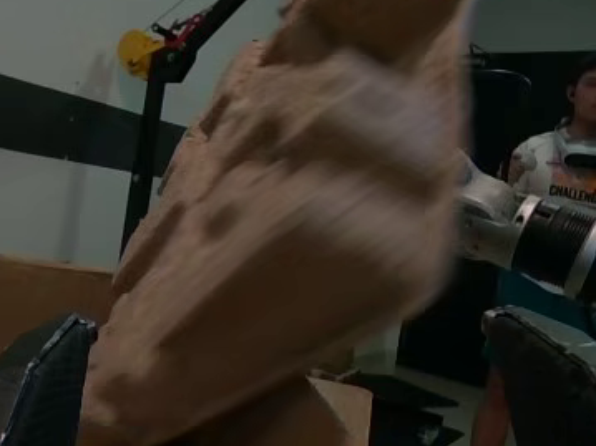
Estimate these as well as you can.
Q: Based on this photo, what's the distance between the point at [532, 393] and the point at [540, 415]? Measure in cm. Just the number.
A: 0.4
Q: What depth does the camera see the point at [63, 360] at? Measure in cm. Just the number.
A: 9.0
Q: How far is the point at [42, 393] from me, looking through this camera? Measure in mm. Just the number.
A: 80
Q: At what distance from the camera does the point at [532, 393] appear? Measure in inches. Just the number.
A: 3.9
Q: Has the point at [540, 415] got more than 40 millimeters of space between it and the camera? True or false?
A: True
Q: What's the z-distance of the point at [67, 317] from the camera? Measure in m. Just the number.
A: 0.097
